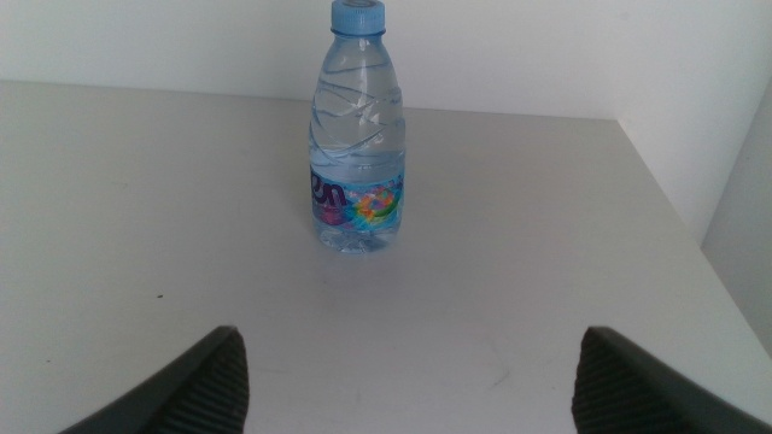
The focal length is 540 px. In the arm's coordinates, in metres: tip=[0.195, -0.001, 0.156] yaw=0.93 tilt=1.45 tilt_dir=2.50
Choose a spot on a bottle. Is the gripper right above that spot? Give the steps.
Bottle: at (357, 121)
Going straight down, the gripper lands: below the image
Offset right in the image ≈ -0.023 m
Offset up in the image ≈ 0.235 m
Image right, in the arm's axes = (cos(yaw), sin(yaw)) = (cos(0.93), sin(0.93)) = (0.598, 0.802)
Image up, in the arm's axes = (-sin(yaw), cos(yaw)) = (-0.802, 0.598)
Move = offset right · image right + offset up · image up = -0.023 · (0.598, 0.802) + 0.235 · (-0.802, 0.598) = (-0.202, 0.122) m
Target = tip + move = (0.195, -0.001) + (-0.202, 0.122) = (-0.007, 0.121) m
Distance to move = √((-0.202)² + 0.122²) = 0.236 m
Lined up (within 0.02 m)? 0.236 ≥ 0.02, so no
